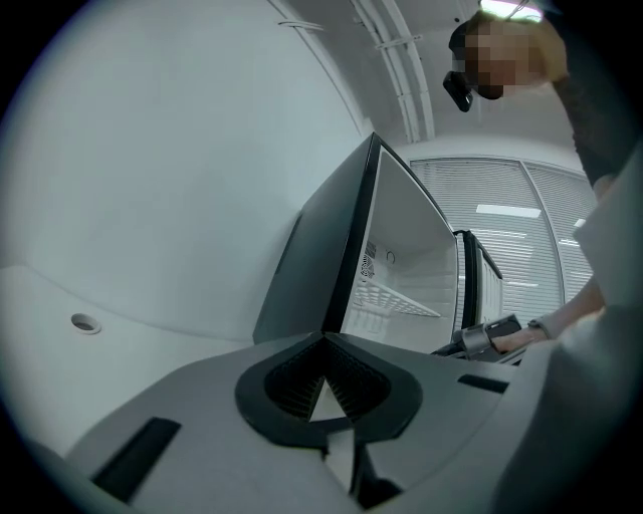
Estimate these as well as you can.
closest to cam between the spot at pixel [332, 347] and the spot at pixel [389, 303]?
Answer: The spot at pixel [332, 347]
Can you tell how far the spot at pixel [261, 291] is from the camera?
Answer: 0.412 metres
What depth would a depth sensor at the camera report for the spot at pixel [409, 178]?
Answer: 0.272 metres
